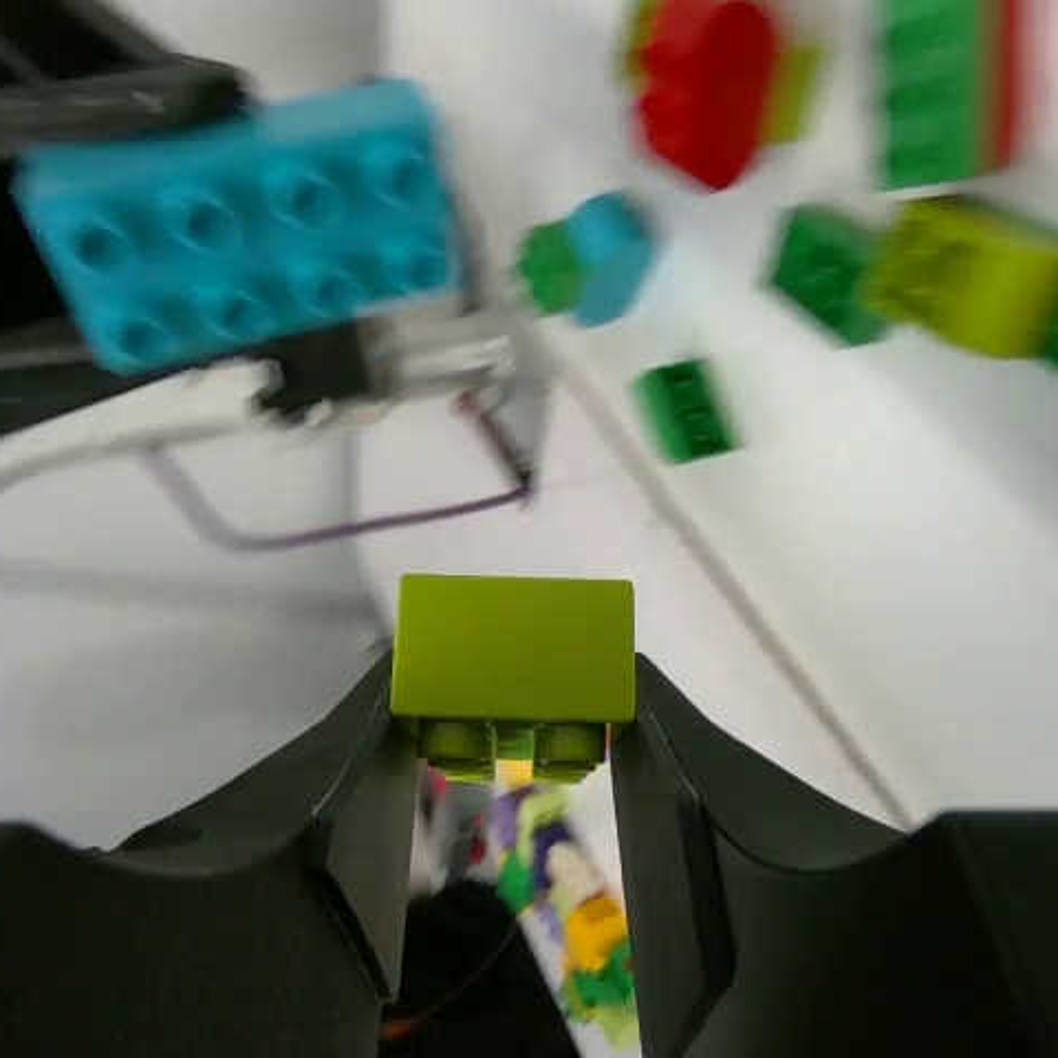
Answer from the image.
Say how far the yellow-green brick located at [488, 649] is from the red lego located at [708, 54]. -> 24.6 centimeters.
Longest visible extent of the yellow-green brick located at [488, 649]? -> 3.1 centimeters.
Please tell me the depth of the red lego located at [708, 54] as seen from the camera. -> 27.9 centimeters.
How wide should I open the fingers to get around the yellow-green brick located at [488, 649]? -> 1.9 centimeters.
